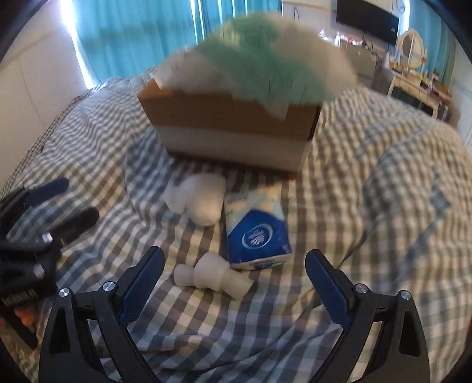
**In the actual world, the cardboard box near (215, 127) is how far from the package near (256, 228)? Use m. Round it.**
Approx. 0.10 m

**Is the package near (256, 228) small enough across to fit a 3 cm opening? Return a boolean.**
False

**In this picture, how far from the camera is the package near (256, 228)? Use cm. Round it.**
Approx. 15 cm

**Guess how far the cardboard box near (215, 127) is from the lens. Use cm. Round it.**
Approx. 16 cm

